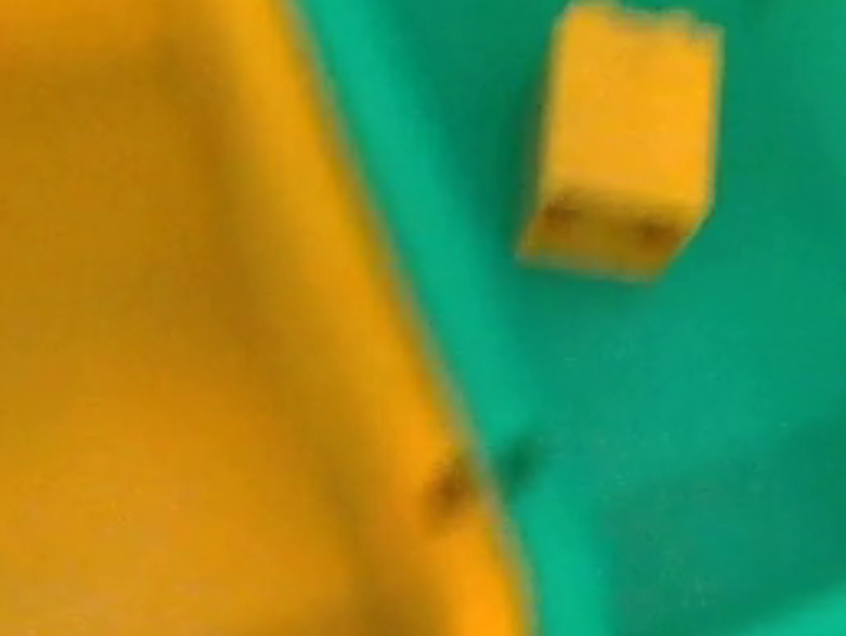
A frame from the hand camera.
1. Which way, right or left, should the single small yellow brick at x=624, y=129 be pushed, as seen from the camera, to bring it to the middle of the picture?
left
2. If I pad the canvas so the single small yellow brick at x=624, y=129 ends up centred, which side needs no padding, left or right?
left
